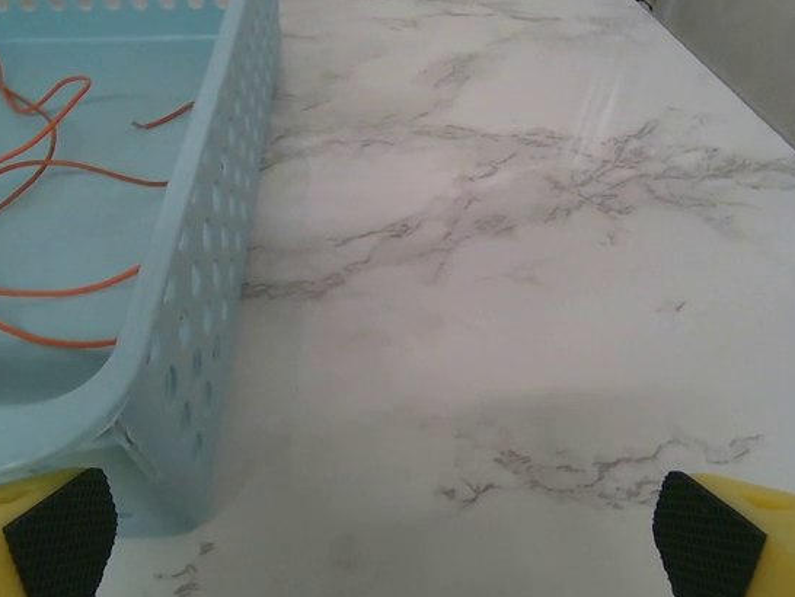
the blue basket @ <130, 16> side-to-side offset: left by 14 cm
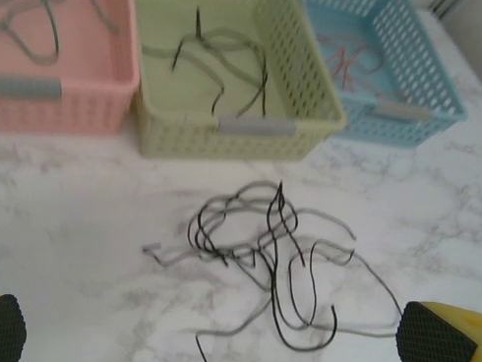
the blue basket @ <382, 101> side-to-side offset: right by 19 cm
